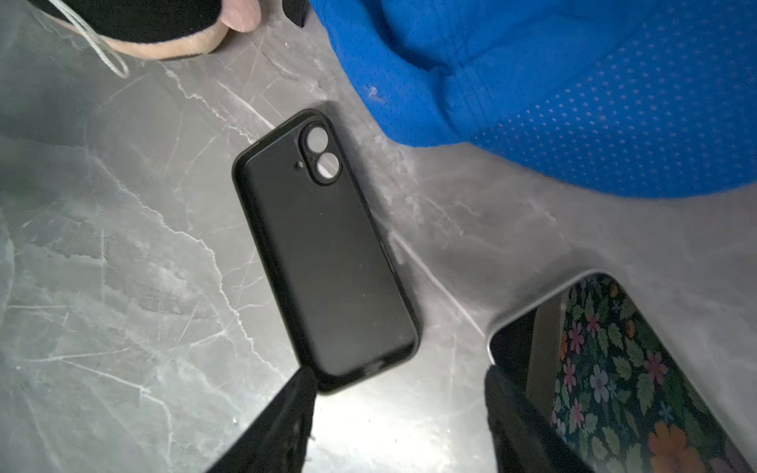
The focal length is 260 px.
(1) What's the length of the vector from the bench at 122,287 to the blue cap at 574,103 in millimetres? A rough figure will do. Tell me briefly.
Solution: Approximately 304 millimeters.
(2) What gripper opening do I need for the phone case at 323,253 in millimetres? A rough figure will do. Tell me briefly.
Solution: I'd put it at 77 millimeters.
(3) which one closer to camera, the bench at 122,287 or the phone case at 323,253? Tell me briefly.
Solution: The closer one is the phone case.
